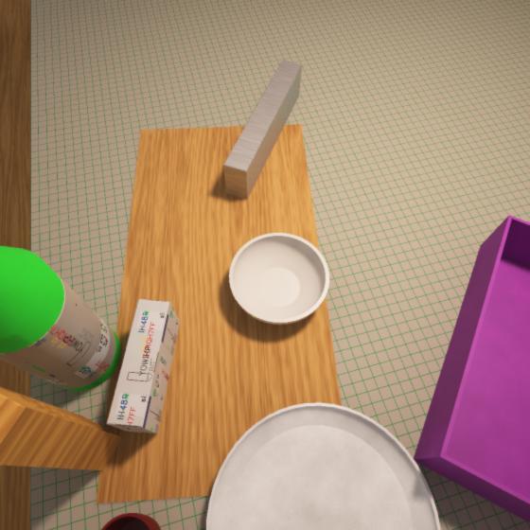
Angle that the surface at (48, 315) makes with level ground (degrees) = 90
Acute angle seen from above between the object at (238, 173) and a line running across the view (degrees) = 69
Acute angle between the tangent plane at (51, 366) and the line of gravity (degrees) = 0
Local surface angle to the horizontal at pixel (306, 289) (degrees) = 29
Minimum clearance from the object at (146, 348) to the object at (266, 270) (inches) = 2.3
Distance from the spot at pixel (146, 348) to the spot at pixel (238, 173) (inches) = 8.4
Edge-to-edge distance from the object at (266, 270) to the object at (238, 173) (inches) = 2.8
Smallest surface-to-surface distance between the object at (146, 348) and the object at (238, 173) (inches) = 6.6
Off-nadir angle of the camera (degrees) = 28
